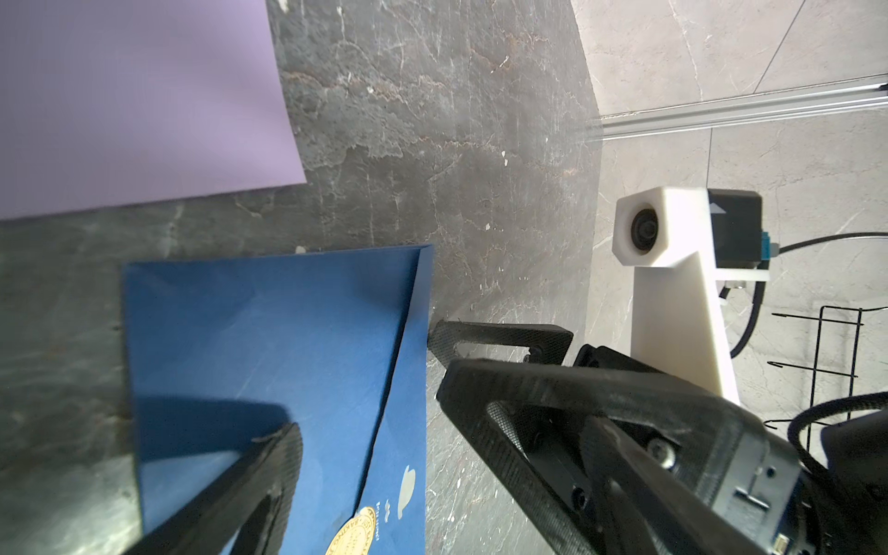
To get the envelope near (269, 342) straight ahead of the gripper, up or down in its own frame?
Move the gripper up.
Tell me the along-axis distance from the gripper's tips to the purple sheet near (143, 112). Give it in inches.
About 0.4 inches, forward only.
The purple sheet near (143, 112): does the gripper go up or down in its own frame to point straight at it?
Shift up.
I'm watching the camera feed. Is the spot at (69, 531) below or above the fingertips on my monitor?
The spot at (69, 531) appears below the fingertips in the picture.
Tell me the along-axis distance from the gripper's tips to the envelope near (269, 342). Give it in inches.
About 0.4 inches, forward only.
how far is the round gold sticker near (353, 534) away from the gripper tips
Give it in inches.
Something like 2.8 inches.
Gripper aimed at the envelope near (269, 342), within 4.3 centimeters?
no
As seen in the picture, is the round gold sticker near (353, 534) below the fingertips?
Yes.
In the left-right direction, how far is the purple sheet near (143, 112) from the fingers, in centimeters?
Around 6.4 centimeters left.
